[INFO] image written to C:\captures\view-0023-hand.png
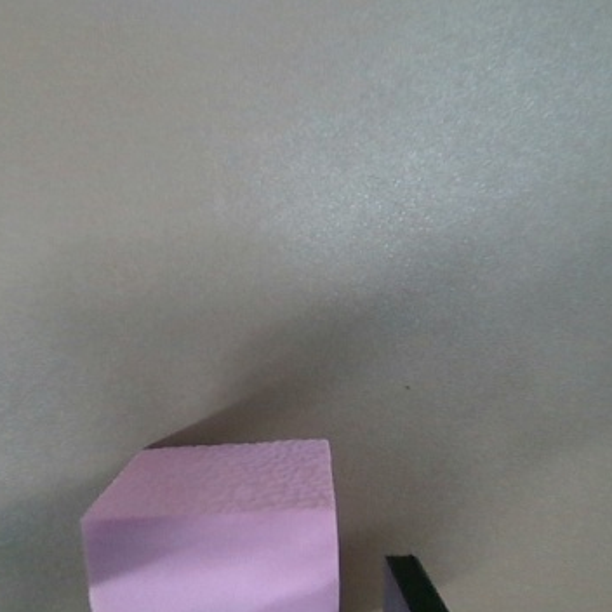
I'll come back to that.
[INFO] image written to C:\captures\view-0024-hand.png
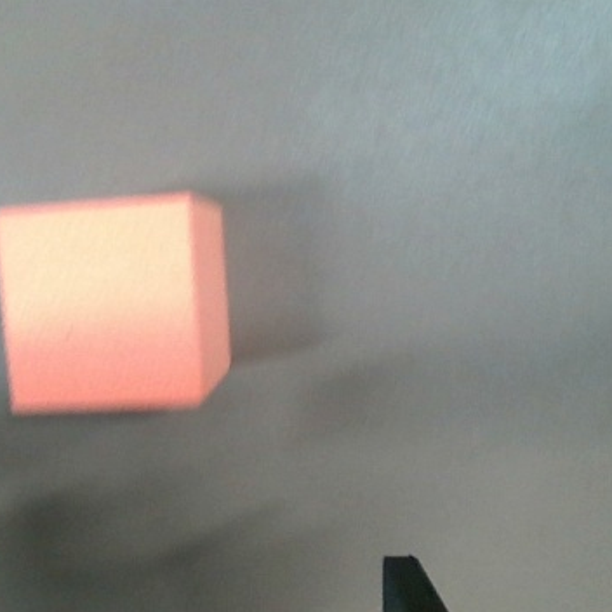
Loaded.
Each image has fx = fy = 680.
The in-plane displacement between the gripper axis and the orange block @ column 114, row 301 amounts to 23 millimeters to the left and 62 millimeters up.
